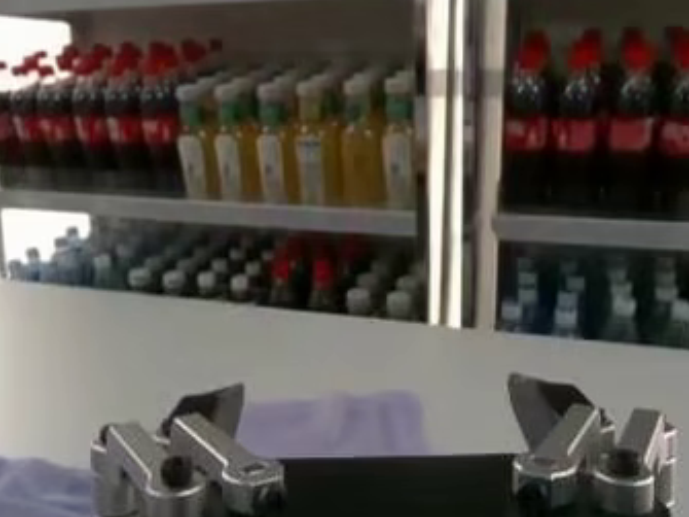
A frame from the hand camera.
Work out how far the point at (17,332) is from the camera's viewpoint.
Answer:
About 56.0 centimeters.
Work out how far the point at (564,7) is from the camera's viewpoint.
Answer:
About 118.8 centimeters.
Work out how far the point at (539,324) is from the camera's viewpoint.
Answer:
About 109.0 centimeters.
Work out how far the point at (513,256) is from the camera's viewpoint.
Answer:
About 117.8 centimeters.
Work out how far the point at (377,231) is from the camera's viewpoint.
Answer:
About 107.2 centimeters.
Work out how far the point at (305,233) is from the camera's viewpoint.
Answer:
About 132.5 centimeters.
